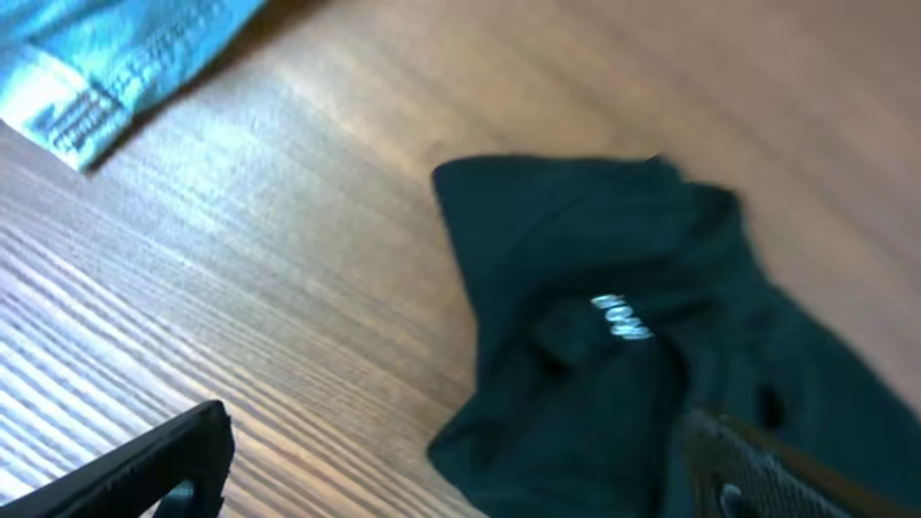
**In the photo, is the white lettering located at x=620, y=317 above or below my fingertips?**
In the photo, the white lettering located at x=620, y=317 is above the fingertips.

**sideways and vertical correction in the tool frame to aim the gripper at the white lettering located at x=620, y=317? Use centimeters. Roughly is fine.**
Move the gripper 9 cm right and 7 cm down.

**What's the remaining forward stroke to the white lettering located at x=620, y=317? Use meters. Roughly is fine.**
Approximately 0.14 m.

